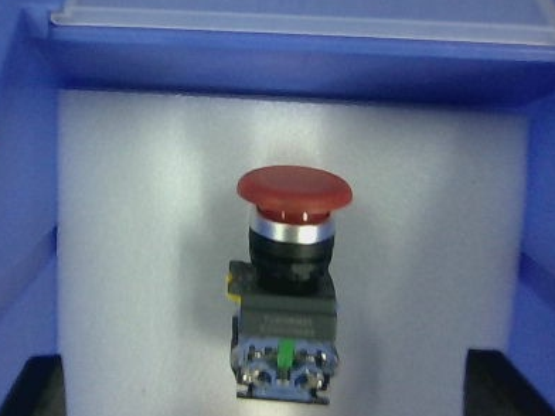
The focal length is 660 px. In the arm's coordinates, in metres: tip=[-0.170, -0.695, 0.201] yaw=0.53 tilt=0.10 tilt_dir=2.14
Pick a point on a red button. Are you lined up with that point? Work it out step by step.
Red button: at (292, 275)
Going straight down, the gripper lands at: (250, 309)
Offset right in the image ≈ 0.013 m
Offset up in the image ≈ 0.011 m
Image right, in the arm's axes = (cos(yaw), sin(yaw)) = (cos(0.53), sin(0.53)) = (0.863, 0.506)
Image up, in the arm's axes = (-sin(yaw), cos(yaw)) = (-0.506, 0.863)
Move = offset right * image right + offset up * image up = 0.013 * (0.863, 0.506) + 0.011 * (-0.506, 0.863) = (0.006, 0.016) m
New position = tip + move = (-0.170, -0.695) + (0.006, 0.016) = (-0.164, -0.679) m
Distance to move = sqrt(0.006^2 + 0.016^2) = 0.017 m
Lined up (within 0.02 m)? 0.017 < 0.02, so yes
